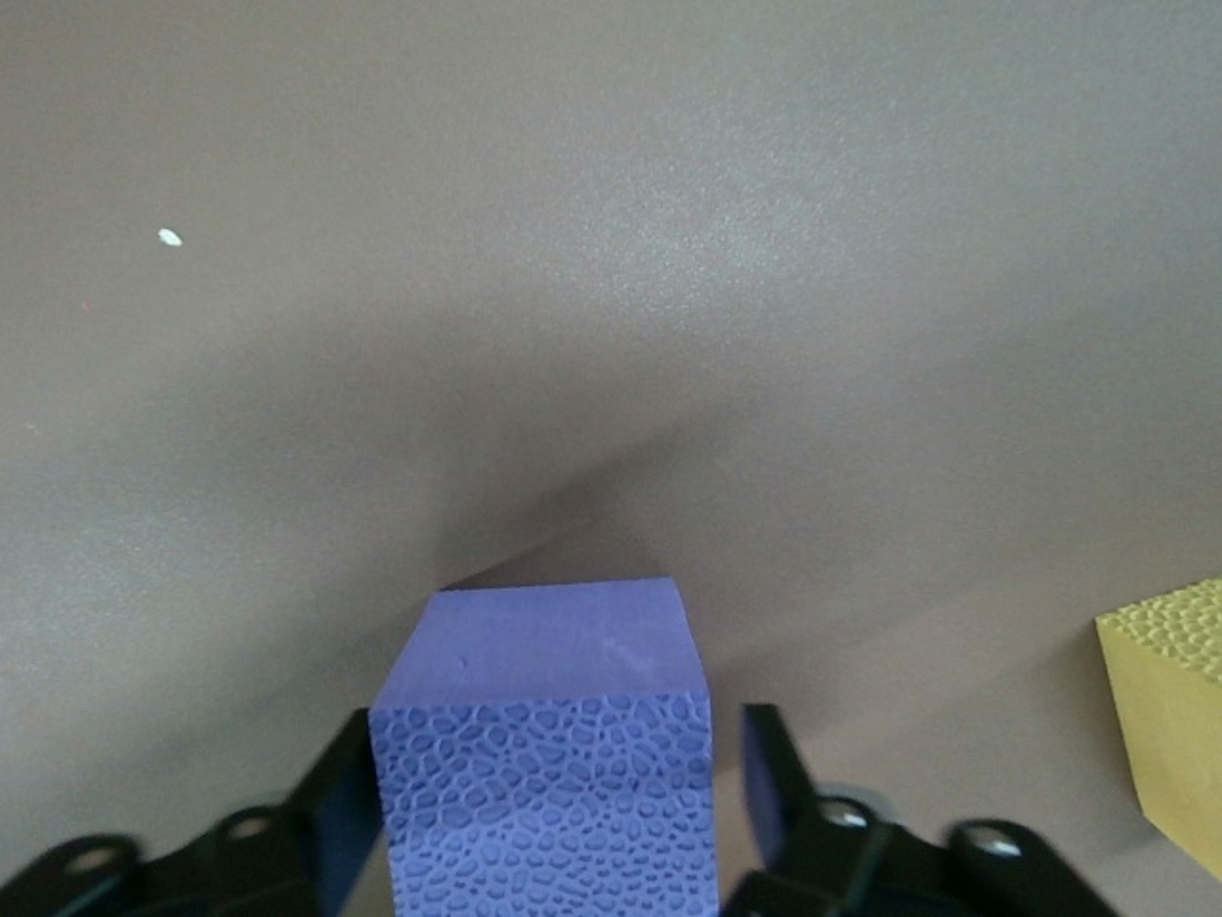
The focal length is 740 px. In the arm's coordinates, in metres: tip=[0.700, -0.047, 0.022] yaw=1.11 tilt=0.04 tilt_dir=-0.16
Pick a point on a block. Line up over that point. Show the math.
Block: pixel (545, 755)
Going straight down, the gripper lands at: (566, 730)
Offset right in the picture: about -0.002 m
Offset up in the picture: about 0.013 m (measured parallel to the ground, though from here the point appears below the landing spot)
Picture right, in the arm's axes = (cos(yaw), sin(yaw)) = (cos(1.11), sin(1.11)) = (0.445, 0.896)
Picture up, in the arm's axes = (-sin(yaw), cos(yaw)) = (-0.896, 0.445)
Move = offset right * picture right + offset up * picture up = -0.002 * (0.445, 0.896) + 0.013 * (-0.896, 0.445) = (-0.013, 0.004) m
New position = tip + move = (0.700, -0.047) + (-0.013, 0.004) = (0.687, -0.043) m
Distance to move = sqrt((-0.013)^2 + 0.004^2) = 0.014 m
Lined up before the move (within 0.02 m)? 0.014 < 0.02, so yes
